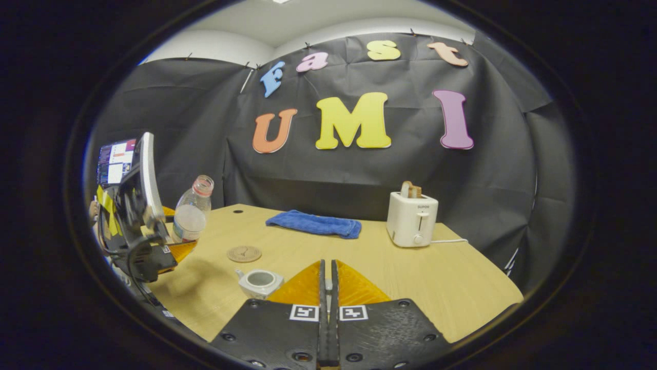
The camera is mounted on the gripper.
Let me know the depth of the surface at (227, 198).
about 1.011 meters

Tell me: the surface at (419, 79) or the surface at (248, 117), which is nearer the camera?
the surface at (419, 79)

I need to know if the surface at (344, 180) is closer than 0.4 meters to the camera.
no

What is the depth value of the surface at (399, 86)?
about 0.556 meters

